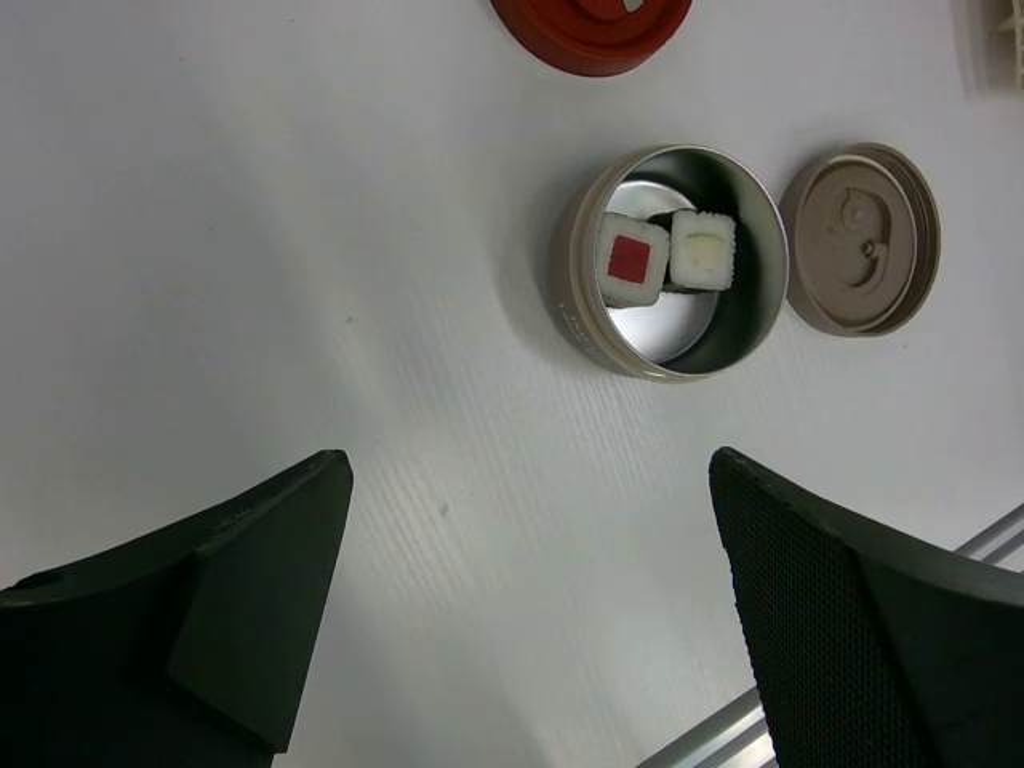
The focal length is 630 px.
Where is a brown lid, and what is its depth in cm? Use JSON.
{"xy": [858, 208], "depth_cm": 38.6}
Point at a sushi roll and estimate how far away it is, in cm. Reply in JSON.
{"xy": [634, 247], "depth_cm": 30.8}
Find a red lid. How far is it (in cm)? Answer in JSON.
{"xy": [596, 39], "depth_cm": 31.3}
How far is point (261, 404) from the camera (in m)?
0.283
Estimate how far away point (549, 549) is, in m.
0.335
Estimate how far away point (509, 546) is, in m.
0.328
